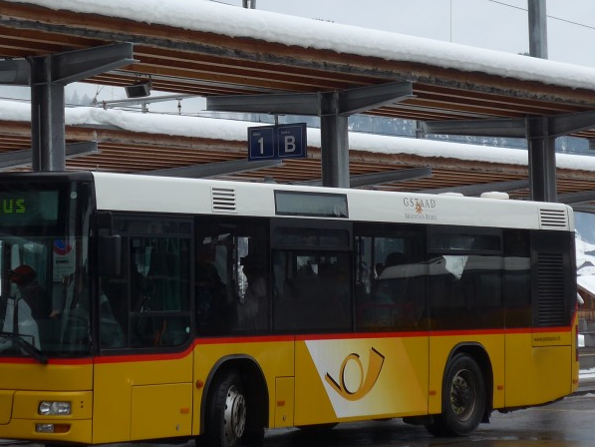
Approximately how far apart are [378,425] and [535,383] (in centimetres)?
234

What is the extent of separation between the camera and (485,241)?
1906 cm

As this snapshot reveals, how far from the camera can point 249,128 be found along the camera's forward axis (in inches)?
1062

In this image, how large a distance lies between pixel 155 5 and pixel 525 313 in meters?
5.93

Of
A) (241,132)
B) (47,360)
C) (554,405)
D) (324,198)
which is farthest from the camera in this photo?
(241,132)

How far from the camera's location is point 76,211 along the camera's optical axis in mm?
14271

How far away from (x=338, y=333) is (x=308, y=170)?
21.4 metres

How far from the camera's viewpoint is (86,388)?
46.1 feet

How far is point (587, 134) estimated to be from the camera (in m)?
31.8

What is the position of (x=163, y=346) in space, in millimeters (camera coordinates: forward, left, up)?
(14843, 1247, -1147)

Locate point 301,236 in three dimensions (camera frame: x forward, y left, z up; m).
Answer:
(16.61, -0.04, -0.14)

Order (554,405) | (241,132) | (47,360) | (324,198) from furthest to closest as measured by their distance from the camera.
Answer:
(241,132) > (554,405) > (324,198) > (47,360)

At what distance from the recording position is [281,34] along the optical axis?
21333mm

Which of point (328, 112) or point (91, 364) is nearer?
point (91, 364)

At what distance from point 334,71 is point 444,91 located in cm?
390

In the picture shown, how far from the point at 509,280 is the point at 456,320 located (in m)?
1.23

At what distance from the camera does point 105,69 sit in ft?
67.0

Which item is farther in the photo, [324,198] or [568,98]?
[568,98]

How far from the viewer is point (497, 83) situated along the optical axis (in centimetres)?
2553

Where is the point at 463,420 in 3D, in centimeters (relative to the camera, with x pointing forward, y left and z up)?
(1867, -193, -228)

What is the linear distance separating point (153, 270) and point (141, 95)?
9226 mm

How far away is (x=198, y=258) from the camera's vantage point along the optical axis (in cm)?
1536
